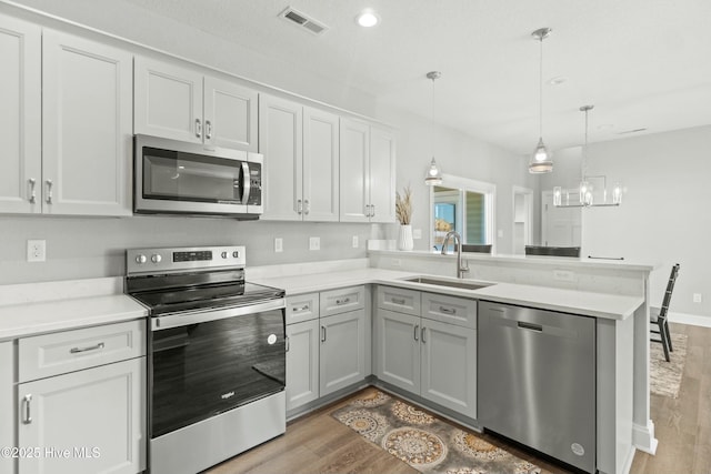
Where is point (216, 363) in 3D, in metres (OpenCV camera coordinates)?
(-0.75, 0.68, 2.01)

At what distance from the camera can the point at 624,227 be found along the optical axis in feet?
19.1

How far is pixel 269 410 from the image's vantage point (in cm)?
226

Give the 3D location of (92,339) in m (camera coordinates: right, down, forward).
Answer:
(-1.18, 0.46, 1.66)

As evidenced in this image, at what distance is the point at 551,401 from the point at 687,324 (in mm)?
4695

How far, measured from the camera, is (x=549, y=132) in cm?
550

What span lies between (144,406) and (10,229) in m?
1.18

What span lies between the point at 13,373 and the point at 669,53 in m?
4.65

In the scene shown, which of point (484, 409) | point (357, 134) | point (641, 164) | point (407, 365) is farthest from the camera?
point (641, 164)

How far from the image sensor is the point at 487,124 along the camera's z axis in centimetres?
512

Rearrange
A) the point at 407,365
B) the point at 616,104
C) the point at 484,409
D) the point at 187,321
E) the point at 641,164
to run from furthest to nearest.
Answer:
the point at 641,164 > the point at 616,104 > the point at 407,365 > the point at 484,409 > the point at 187,321

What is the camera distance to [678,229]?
5336 mm

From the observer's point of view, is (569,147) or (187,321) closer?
(187,321)

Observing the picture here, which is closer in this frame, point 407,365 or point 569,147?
point 407,365

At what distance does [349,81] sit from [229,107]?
5.03 ft

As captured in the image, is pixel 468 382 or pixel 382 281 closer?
pixel 468 382

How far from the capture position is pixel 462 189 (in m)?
5.53

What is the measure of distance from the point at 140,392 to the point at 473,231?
526 cm

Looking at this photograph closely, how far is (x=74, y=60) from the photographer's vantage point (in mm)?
1886

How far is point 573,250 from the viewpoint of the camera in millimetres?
3350

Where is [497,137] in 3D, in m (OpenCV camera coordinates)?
(2.20, -1.55, 5.76)

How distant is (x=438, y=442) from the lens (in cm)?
225

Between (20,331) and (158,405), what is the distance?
68cm
